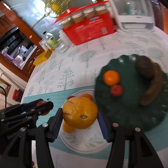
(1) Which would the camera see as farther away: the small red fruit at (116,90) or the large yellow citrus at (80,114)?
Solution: The small red fruit lies farther out.
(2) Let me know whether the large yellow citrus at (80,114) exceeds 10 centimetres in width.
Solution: Nope
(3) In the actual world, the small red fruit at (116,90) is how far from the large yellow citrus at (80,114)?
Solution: Looks like 12.9 centimetres.
